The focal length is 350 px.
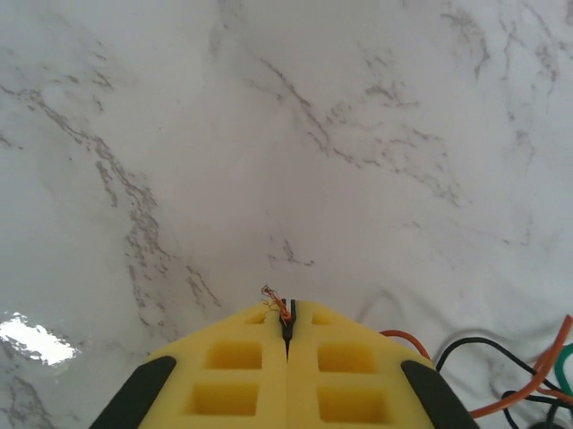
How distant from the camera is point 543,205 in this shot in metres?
0.134

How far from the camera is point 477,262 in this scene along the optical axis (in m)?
0.126

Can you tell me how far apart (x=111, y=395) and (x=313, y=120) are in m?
0.098

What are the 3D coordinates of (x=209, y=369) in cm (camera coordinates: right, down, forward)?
(-1.4, 2.8, 6.3)

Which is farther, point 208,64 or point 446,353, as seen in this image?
point 446,353

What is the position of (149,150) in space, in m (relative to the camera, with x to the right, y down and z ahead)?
(-0.038, -0.018, 0.097)

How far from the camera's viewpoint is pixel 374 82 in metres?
0.115

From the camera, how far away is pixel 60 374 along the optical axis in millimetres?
91

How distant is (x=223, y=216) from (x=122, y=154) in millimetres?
32

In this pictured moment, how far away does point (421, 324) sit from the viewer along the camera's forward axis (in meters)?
0.120

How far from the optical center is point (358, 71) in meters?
0.113

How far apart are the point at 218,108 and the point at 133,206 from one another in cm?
3.7

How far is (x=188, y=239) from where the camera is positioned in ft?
0.327

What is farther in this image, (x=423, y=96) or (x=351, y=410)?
(x=423, y=96)

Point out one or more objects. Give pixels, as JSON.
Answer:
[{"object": "red cable", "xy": [281, 307]}]

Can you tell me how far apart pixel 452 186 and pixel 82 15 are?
0.125m

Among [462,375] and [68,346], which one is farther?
[462,375]

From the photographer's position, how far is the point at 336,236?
11.1cm
